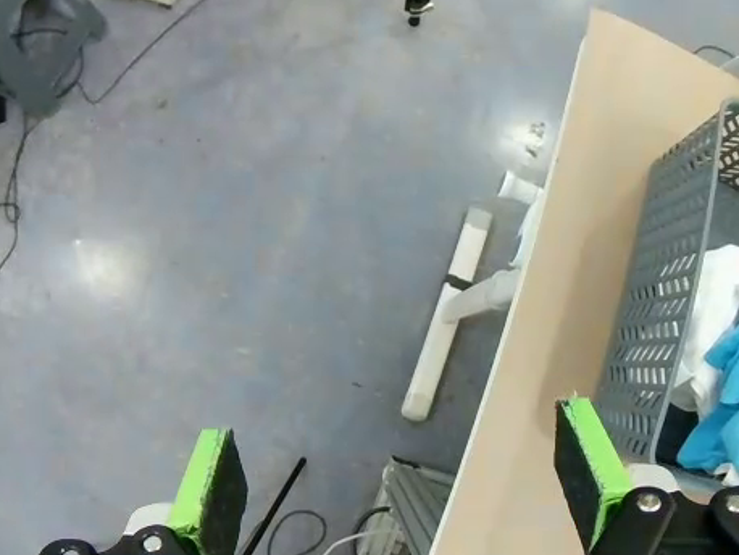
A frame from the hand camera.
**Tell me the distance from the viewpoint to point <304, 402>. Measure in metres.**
about 1.32 metres

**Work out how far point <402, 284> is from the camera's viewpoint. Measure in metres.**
about 1.37 metres

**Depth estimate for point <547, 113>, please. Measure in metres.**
about 1.45 metres

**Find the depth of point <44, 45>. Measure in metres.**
about 1.39 metres

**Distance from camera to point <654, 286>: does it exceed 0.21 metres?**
yes

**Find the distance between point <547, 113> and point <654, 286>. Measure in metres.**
about 1.14 metres

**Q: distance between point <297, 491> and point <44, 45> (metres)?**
about 1.38 metres

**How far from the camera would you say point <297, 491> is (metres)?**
about 1.29 metres

